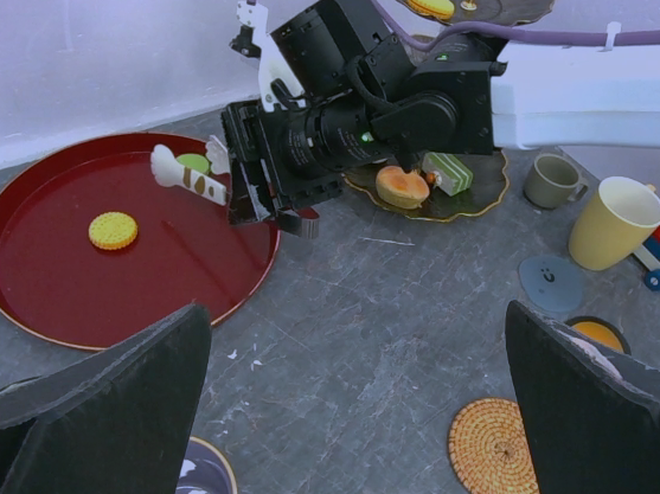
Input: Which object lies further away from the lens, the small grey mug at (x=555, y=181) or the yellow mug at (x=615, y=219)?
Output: The small grey mug is further away.
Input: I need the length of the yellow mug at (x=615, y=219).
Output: Estimated 4.9 inches.
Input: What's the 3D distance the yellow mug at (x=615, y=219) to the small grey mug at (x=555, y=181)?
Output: The distance is about 6.1 inches.
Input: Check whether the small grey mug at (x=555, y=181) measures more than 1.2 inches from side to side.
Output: yes
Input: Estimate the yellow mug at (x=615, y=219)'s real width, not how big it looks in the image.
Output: Somewhere near 3.2 inches.
